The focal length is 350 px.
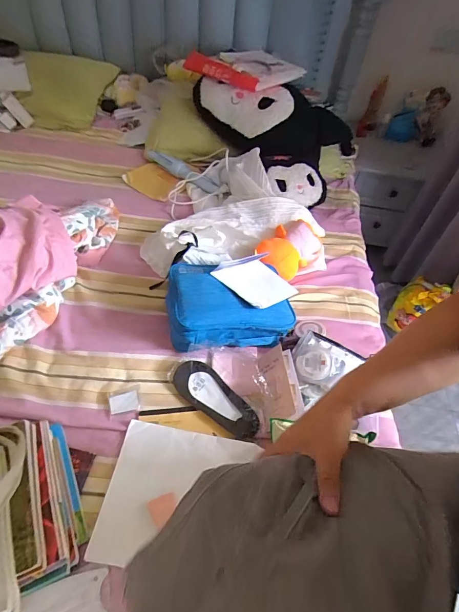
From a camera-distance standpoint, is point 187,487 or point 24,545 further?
point 187,487

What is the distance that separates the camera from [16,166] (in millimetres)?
1143

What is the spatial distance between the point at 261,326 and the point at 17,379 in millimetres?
510

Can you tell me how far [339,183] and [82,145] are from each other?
0.901 metres

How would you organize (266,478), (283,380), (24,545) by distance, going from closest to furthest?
(266,478) → (24,545) → (283,380)

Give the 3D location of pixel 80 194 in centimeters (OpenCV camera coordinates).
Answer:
(-48.2, -36.1, 113.6)

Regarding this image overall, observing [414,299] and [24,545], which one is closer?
[24,545]

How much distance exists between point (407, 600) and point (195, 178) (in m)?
1.084

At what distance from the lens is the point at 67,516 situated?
556 mm

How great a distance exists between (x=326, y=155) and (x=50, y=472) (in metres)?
1.169

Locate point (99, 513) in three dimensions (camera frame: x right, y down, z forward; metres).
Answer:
(-0.210, 0.333, 0.564)

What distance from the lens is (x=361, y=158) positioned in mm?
1337

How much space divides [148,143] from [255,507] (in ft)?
3.933

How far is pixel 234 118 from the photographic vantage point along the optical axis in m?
1.038

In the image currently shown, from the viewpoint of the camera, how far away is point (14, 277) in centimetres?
74.9

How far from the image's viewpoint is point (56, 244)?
2.704ft

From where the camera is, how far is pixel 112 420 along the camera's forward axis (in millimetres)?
673

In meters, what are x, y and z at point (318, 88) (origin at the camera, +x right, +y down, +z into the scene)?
(0.317, -0.770, 1.244)

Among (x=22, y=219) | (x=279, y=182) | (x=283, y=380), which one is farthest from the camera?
(x=279, y=182)

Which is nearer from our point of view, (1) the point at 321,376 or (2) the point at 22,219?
(1) the point at 321,376

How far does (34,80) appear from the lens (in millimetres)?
1257

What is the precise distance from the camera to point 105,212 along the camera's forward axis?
994mm

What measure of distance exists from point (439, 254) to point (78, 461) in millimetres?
1505
